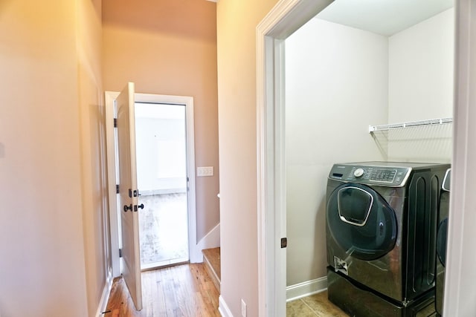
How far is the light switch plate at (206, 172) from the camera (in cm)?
295.9
